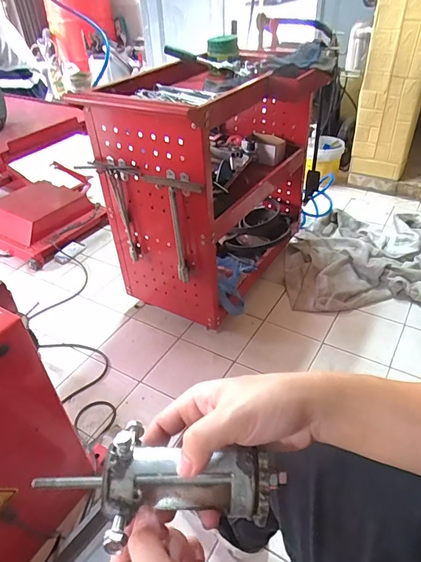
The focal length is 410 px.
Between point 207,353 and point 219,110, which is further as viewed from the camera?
point 207,353

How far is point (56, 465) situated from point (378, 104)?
2.050 metres

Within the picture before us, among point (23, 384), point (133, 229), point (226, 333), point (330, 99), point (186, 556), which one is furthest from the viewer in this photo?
point (330, 99)

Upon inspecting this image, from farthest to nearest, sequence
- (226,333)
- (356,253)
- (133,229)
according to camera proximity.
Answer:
(356,253), (226,333), (133,229)

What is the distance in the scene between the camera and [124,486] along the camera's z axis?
257 mm

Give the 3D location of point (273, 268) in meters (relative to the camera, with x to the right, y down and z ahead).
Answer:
(0.247, -0.048, 1.594)

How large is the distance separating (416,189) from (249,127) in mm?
1028

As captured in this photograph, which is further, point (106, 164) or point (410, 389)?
point (106, 164)

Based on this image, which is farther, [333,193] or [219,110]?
[333,193]

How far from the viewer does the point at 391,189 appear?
214.6 centimetres

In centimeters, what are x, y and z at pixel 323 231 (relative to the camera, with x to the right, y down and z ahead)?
(51.7, -22.8, 185.4)

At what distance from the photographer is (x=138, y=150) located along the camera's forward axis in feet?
3.322

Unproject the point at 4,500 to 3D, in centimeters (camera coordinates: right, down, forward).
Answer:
(-36.6, 39.0, 72.2)

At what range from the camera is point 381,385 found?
0.953 ft

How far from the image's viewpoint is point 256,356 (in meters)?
1.262

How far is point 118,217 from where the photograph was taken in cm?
120.4

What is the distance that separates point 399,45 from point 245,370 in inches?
63.16

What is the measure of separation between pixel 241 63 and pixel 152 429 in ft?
4.328

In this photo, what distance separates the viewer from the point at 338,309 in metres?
1.401

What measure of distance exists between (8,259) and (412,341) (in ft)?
5.375

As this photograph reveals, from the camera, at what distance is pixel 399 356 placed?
4.095 ft

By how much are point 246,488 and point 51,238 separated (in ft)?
5.573

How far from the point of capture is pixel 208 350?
1294 mm
